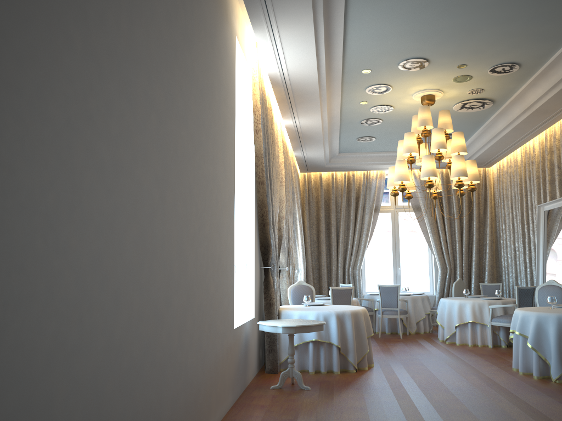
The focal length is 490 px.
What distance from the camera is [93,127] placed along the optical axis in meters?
2.18

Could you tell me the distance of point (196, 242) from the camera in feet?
12.4

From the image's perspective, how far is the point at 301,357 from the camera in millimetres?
6730

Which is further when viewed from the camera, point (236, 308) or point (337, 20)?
point (236, 308)

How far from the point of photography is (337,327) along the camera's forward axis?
6.66m

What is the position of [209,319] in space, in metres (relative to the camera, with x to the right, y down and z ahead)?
(-0.61, 0.93, 4.17)

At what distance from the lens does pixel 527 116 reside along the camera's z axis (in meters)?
8.53

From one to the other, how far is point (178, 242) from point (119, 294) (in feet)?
3.12

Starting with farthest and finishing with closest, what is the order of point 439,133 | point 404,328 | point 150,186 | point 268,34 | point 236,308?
point 404,328 > point 439,133 > point 236,308 > point 268,34 > point 150,186

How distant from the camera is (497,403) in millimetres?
5028

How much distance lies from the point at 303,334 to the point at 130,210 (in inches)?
182

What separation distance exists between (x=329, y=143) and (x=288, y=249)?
2.72 meters

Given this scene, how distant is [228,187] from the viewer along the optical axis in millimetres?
5021

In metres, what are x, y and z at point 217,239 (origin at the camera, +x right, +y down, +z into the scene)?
(-0.59, 0.27, 4.50)

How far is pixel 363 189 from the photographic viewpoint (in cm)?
1293

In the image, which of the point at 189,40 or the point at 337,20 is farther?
the point at 337,20

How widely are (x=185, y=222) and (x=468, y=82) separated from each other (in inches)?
232

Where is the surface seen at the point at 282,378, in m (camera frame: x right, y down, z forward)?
(0.02, 2.00, 5.77)

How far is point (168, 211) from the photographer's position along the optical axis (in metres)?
3.16

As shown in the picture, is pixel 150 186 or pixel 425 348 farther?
pixel 425 348

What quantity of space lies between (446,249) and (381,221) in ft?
23.6

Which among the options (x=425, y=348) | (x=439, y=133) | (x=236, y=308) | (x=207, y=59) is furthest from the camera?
(x=425, y=348)

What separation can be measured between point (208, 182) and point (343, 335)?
355 cm
